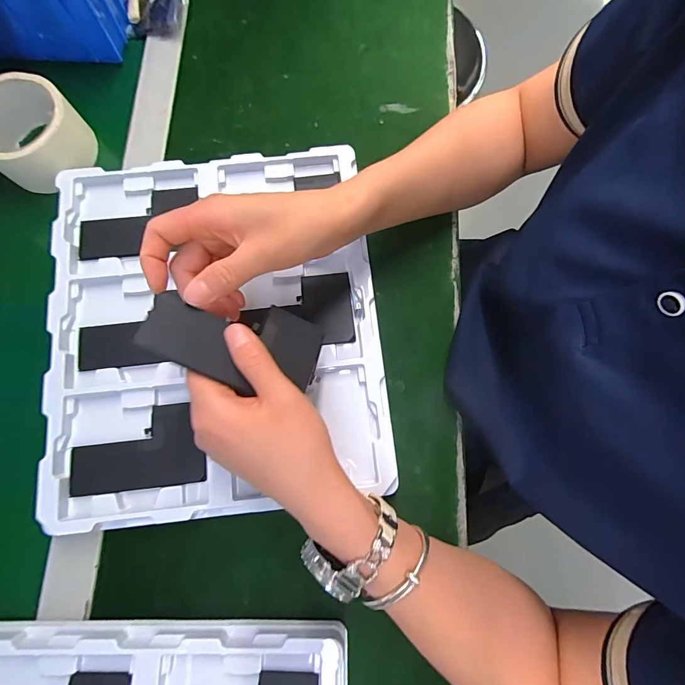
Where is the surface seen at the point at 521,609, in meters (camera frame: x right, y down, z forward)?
(0.125, 0.186, 0.265)

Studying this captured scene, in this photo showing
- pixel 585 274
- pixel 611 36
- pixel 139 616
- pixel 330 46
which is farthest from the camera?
pixel 330 46

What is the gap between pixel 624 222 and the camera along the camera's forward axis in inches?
7.70

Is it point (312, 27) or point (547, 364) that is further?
point (312, 27)

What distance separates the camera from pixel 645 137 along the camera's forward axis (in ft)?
0.66

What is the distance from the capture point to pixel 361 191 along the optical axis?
266 millimetres

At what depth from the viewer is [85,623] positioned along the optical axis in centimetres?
29.1

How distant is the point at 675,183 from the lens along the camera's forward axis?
0.17 meters

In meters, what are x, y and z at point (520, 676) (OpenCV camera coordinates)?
(0.111, 0.209, 0.238)

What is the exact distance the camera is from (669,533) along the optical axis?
17.4 centimetres

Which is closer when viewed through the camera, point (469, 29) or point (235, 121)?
point (235, 121)

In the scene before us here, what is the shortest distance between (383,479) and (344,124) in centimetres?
35.2

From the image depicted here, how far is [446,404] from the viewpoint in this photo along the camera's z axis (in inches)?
13.26

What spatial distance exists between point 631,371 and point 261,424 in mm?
199

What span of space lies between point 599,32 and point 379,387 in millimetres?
286

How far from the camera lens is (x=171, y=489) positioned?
302 millimetres

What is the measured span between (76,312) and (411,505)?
0.34m

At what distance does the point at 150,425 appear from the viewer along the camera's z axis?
314 mm

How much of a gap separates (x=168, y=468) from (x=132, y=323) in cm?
12.8

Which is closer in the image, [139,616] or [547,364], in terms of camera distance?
[547,364]

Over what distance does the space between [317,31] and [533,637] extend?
23.48 inches

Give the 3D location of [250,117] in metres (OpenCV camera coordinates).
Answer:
(-0.096, -0.235, 0.397)

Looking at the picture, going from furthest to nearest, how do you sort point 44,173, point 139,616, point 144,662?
point 44,173 > point 139,616 > point 144,662
